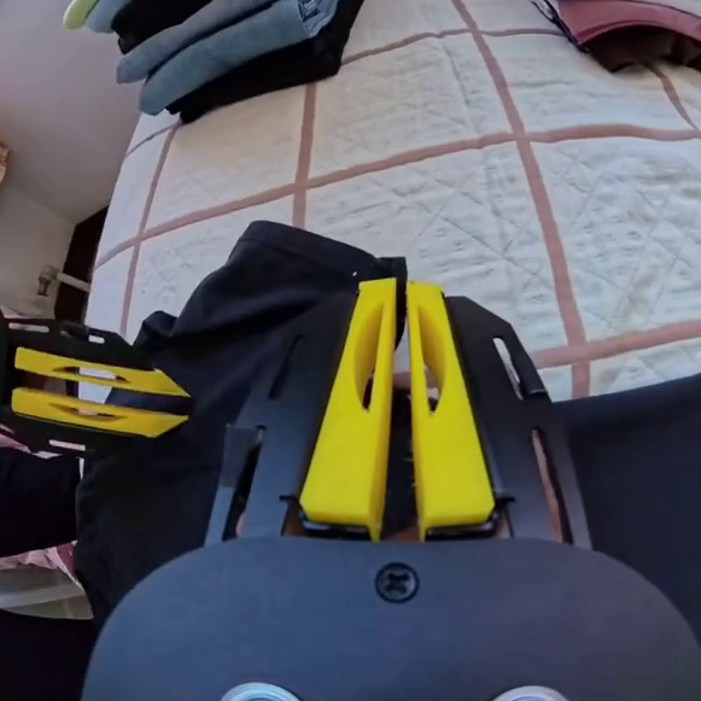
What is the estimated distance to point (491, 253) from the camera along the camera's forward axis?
0.20 m

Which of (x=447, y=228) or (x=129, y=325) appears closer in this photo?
(x=447, y=228)

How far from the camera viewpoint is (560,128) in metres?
0.19

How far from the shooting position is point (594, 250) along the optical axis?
17.4 centimetres

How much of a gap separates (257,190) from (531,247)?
0.23 m

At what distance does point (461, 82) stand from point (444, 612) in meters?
0.35

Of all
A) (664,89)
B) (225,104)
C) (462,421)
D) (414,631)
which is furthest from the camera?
(225,104)

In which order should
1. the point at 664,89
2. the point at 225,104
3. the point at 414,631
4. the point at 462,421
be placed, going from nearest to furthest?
the point at 414,631 < the point at 462,421 < the point at 664,89 < the point at 225,104

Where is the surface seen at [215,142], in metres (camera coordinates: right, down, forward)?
(-0.152, -0.215, 0.307)

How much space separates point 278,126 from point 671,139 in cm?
36.3

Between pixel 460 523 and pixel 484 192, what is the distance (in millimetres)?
218

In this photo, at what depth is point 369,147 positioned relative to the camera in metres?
0.24

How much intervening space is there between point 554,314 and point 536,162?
11.9cm

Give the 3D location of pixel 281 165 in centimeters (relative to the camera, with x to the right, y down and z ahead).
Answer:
(-6.5, -16.0, 27.0)

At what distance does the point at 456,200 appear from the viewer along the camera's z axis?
21.2cm

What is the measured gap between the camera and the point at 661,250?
15.7cm

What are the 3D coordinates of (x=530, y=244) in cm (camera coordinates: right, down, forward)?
(11.5, -6.8, 19.0)

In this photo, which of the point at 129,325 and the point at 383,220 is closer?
the point at 383,220

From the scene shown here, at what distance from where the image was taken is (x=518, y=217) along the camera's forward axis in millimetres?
195

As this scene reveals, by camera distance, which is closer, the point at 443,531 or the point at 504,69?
the point at 443,531

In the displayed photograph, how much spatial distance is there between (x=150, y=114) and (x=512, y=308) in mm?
432

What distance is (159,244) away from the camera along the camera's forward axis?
11.73 inches

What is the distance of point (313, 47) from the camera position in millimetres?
251
